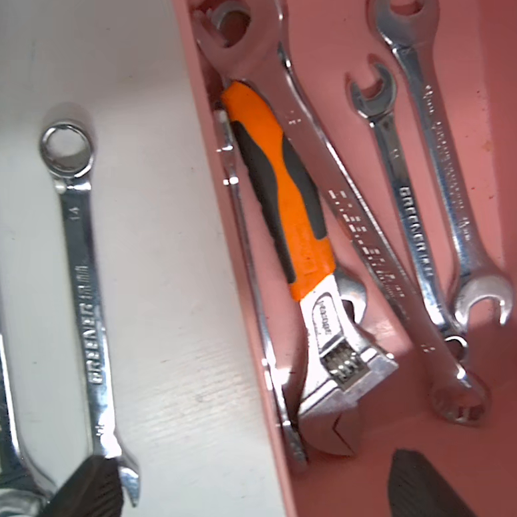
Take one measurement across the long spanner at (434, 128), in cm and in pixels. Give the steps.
Physical size ≈ 14.0 cm
Edge pixels: (404, 13), (479, 302)
Size in the image = sqrt((479 - 404)^2 + (302 - 13)^2) = 299 px
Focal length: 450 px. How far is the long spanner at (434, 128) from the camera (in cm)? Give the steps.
Distance from the camera = focal length * physical size / size in the image = 450 * 14.0 / 299 = 21.1 cm
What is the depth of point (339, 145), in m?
0.21
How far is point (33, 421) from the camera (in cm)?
21.0
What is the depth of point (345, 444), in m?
0.22
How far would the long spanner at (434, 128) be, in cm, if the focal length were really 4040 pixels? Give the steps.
Distance from the camera = focal length * physical size / size in the image = 4040 * 14.0 / 299 = 189.2 cm
